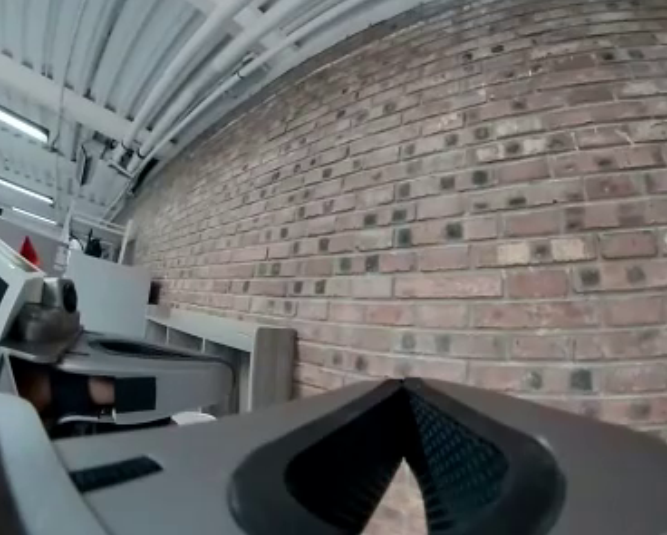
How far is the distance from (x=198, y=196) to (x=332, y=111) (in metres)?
0.99

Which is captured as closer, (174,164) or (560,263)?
(560,263)

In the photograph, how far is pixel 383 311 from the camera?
60.9 centimetres

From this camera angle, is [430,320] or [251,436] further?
[430,320]

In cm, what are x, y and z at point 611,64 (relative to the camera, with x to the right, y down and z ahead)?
(61.6, -48.2, 32.9)

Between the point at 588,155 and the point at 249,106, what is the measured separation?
5.313ft

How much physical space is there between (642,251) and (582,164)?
0.21 metres

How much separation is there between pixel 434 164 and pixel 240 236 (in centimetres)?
79.2

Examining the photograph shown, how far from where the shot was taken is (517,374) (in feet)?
1.31

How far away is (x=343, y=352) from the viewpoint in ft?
2.16

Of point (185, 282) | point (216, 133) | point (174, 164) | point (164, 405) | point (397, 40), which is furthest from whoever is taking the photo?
point (174, 164)

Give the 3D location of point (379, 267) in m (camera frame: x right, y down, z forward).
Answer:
(0.107, 0.001, 0.639)

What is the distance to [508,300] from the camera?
438 mm

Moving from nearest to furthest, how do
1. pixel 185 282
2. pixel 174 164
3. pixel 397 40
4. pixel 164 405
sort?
pixel 164 405
pixel 397 40
pixel 185 282
pixel 174 164

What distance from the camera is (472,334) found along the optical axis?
46.9 centimetres

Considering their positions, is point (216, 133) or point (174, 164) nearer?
point (216, 133)

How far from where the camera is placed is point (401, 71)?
74.4cm

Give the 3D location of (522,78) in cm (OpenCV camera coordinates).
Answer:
(44.1, -47.0, 47.8)

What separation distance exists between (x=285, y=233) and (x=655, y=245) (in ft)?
3.11

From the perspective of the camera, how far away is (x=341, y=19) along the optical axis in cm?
99.0

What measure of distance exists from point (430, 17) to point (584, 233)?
3.091 feet

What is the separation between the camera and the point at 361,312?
64.7 cm

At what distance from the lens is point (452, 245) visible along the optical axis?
530 mm
